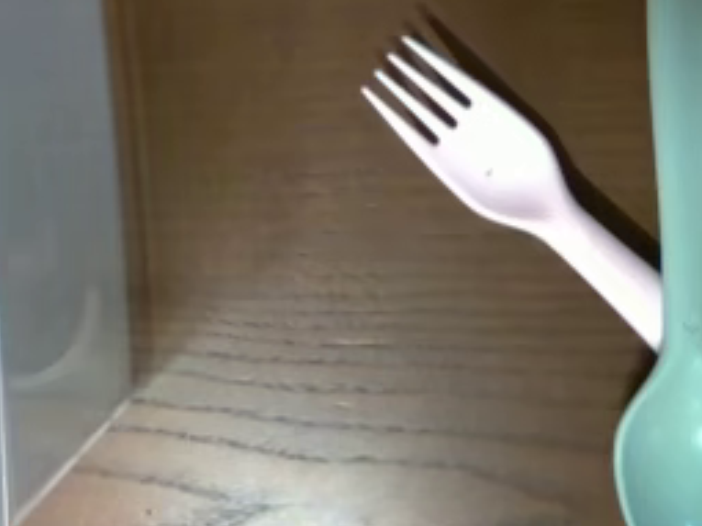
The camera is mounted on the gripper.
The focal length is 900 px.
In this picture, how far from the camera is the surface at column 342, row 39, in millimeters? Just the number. 233
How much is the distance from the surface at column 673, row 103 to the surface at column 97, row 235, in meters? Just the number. 0.155
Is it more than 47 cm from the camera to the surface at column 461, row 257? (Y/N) N
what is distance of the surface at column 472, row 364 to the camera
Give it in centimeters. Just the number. 24.0
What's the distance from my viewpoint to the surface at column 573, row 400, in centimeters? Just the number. 23.7
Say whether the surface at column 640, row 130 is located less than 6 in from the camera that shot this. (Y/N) N
